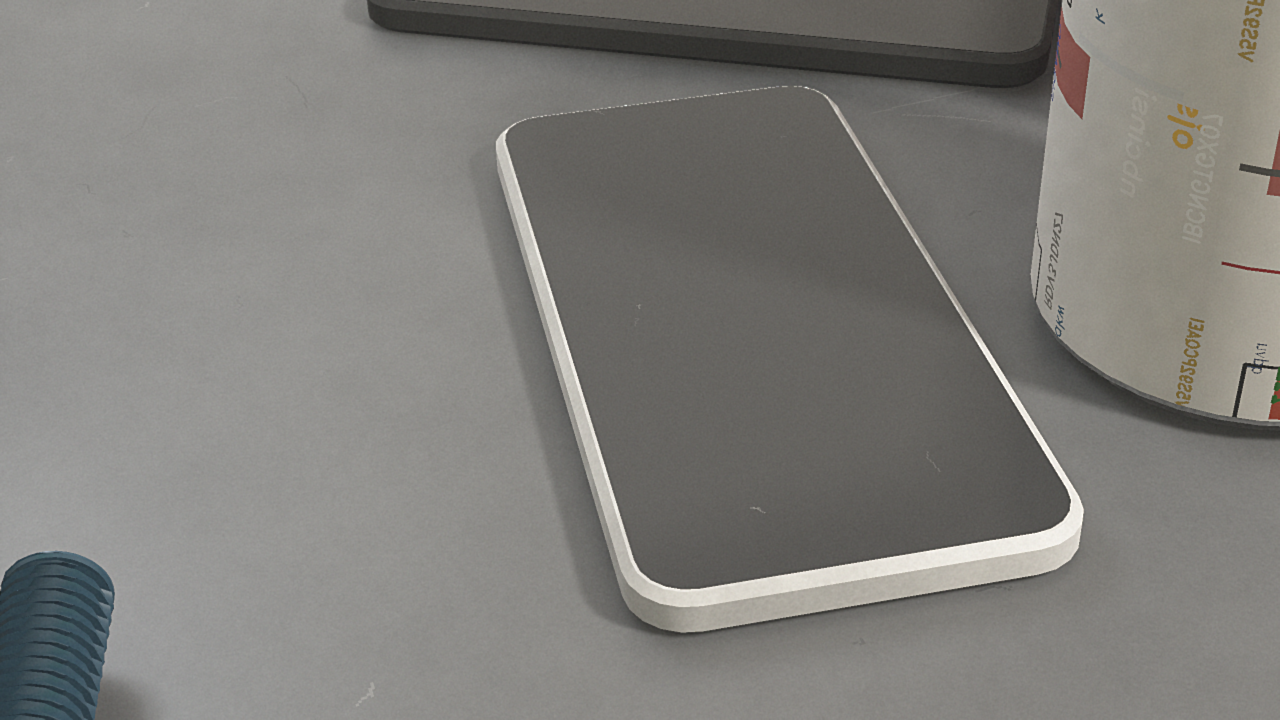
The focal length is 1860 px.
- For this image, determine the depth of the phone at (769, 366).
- 30.8 centimetres.
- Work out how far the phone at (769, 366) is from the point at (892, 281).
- 3.3 centimetres.
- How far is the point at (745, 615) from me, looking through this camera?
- 26.8 centimetres.
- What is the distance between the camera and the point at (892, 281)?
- 32.7 centimetres.
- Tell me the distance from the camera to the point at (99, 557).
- 28.7 centimetres.
